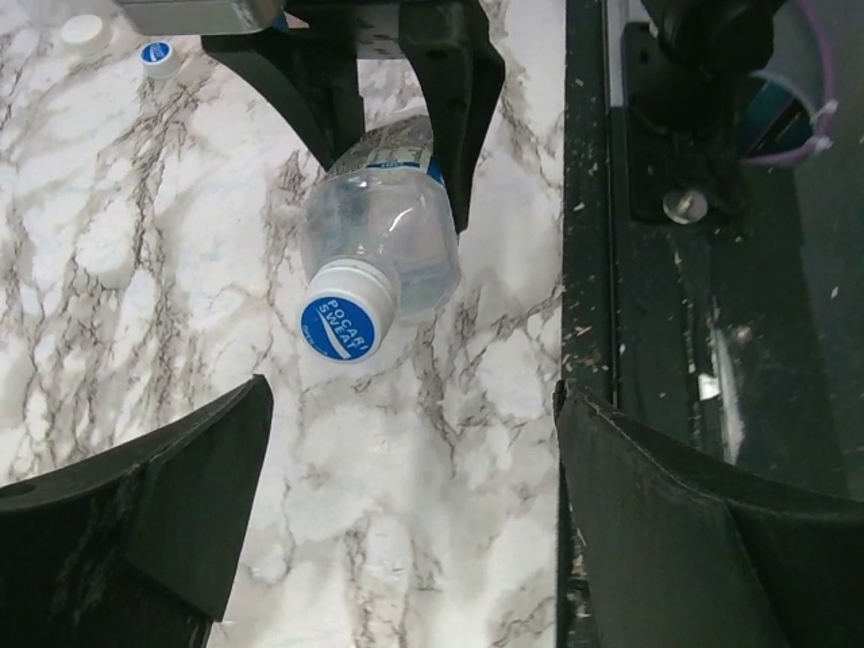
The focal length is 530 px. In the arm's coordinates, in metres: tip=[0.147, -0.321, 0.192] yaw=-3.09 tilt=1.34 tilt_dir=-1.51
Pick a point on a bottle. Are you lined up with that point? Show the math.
Bottle: pixel (380, 255)
Spot straight below the gripper: (446, 498)
Error right in the picture ≈ -0.014 m
Error up in the picture ≈ 0.056 m
Picture right, in the arm's axes = (cos(yaw), sin(yaw)) = (cos(-3.09), sin(-3.09)) = (-0.999, -0.052)
Picture up, in the arm's axes = (-sin(yaw), cos(yaw)) = (0.052, -0.999)
Move = error right · picture right + error up · picture up = -0.014 · (-0.999, -0.052) + 0.056 · (0.052, -0.999) = (0.017, -0.055) m
Goal = tip + move = (0.147, -0.321) + (0.017, -0.055) = (0.164, -0.376) m
Length of the move = √(0.017² + (-0.055)²) = 0.058 m
Lined up (within 0.02 m)? 0.058 ≥ 0.02, so no
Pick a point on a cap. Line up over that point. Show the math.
Cap: pixel (348, 307)
Spot straight below the gripper: (446, 498)
Error right in the picture ≈ -0.020 m
Error up in the picture ≈ 0.030 m
Picture right, in the arm's axes = (cos(yaw), sin(yaw)) = (cos(-3.09), sin(-3.09)) = (-0.999, -0.052)
Picture up, in the arm's axes = (-sin(yaw), cos(yaw)) = (0.052, -0.999)
Move = error right · picture right + error up · picture up = -0.020 · (-0.999, -0.052) + 0.030 · (0.052, -0.999) = (0.022, -0.029) m
Goal = tip + move = (0.147, -0.321) + (0.022, -0.029) = (0.169, -0.350) m
Length of the move = √(0.022² + (-0.029)²) = 0.036 m
Lined up already (within 0.02 m)? 0.036 ≥ 0.02, so no
